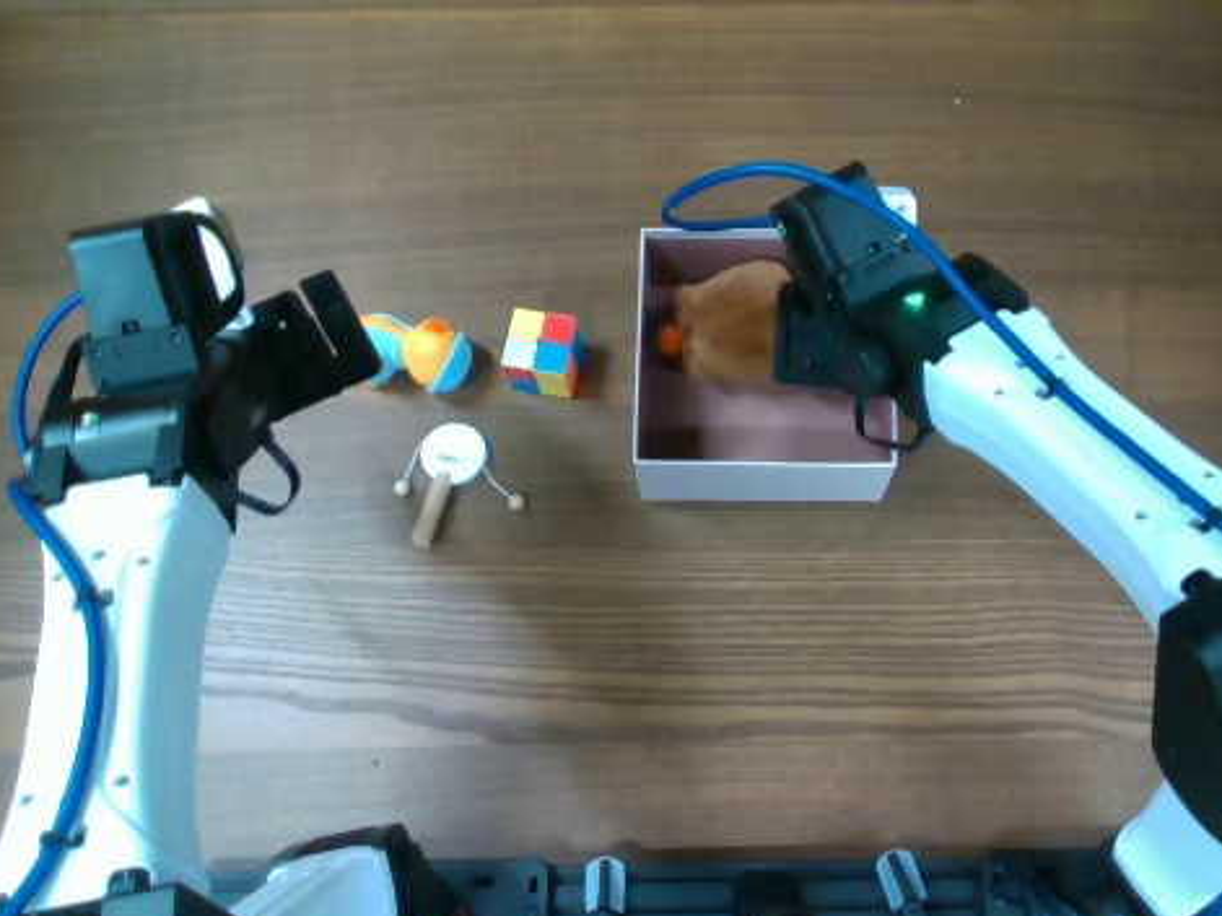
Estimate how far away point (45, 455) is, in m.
0.51
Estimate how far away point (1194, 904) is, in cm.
63.1
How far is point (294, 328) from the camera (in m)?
0.68
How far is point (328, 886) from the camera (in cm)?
60.8
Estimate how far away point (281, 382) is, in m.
0.67
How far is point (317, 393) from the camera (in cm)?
69.6
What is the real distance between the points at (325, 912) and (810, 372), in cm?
42.1
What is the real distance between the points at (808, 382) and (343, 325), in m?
0.29
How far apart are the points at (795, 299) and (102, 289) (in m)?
0.40
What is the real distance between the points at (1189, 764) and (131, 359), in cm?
50.6
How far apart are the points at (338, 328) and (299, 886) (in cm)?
31.4
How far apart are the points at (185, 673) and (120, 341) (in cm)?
17.5
